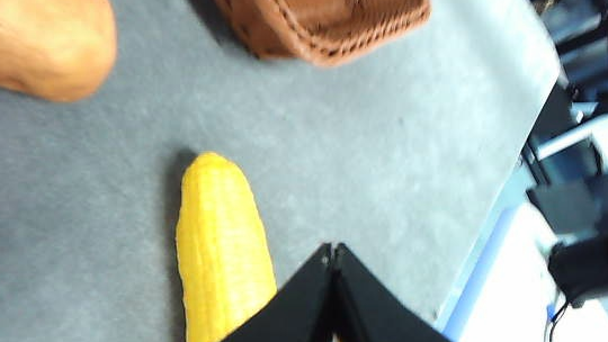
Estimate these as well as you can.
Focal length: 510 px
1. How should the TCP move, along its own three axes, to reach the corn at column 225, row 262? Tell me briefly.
Looks like 49 millimeters left, 55 millimeters down and 87 millimeters forward.
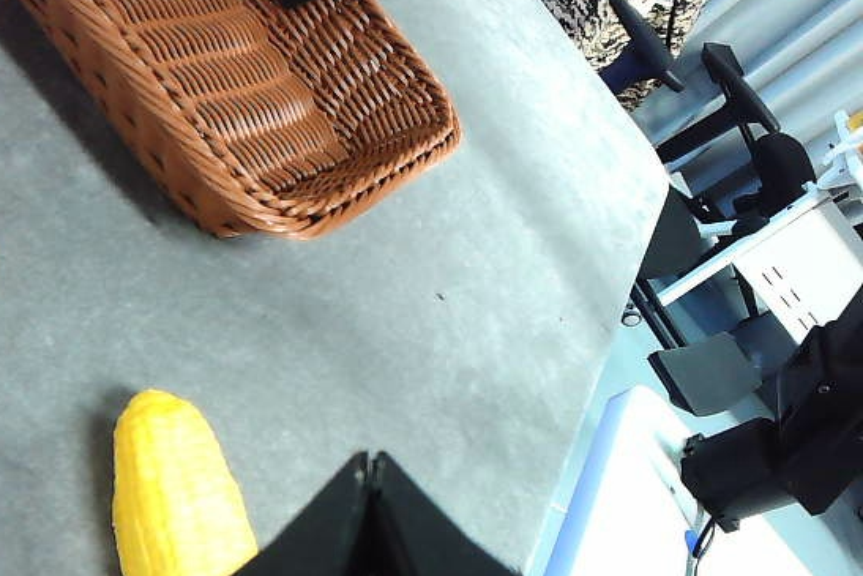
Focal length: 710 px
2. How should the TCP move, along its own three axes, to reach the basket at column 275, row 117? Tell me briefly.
Looks like 51 millimeters left, 44 millimeters up and 285 millimeters forward.
